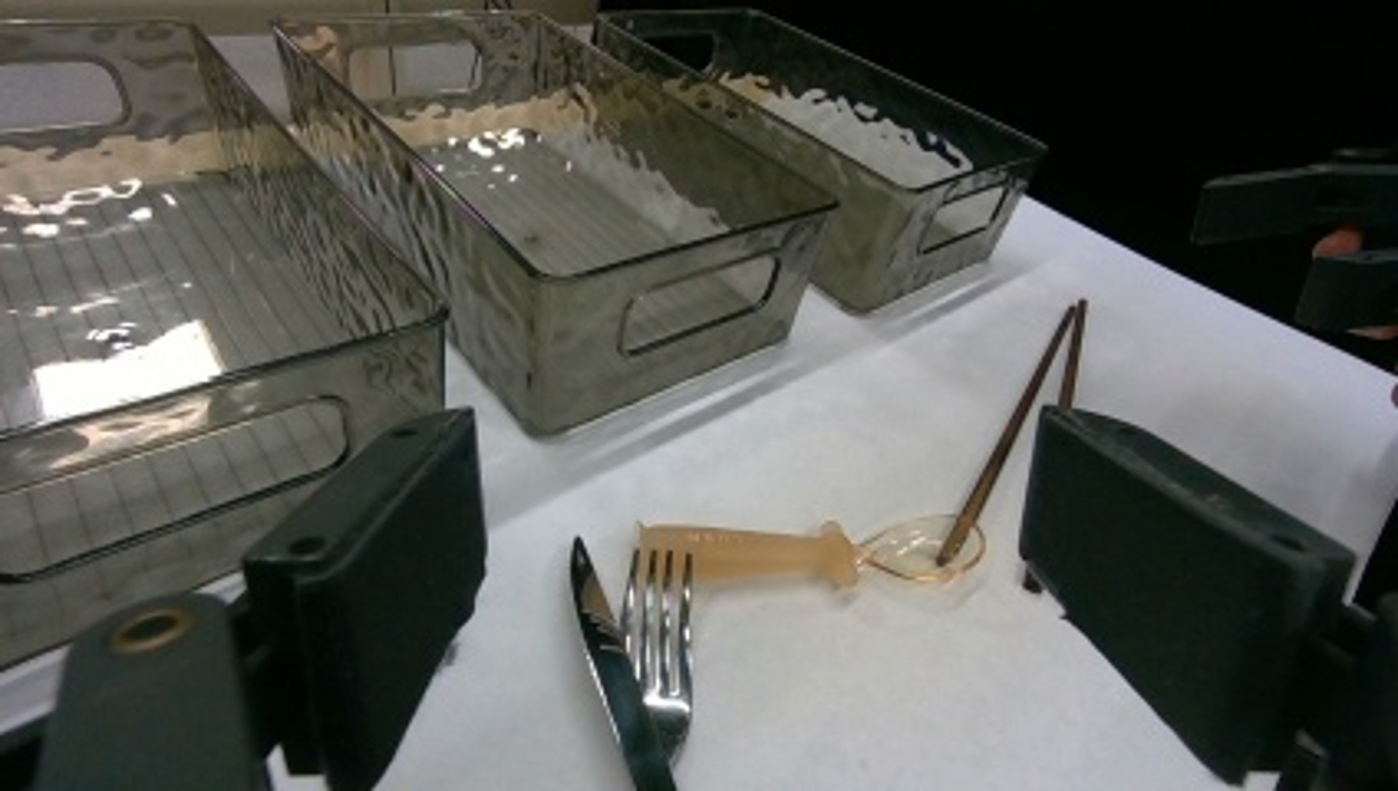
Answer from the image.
Find the true width of the fork. Use inches. About 0.7 in, judging by the image.
From the image, estimate how long the fork really is. Use inches. Maybe 2.2 in.
depth of the knife
Use inches. Somewhere near 7.8 in.
camera to the pale handle distance pls
Use inches. It's 10.0 in away.
Looking at this photo, what's the depth of the fork? Use inches. Close to 9.1 in.
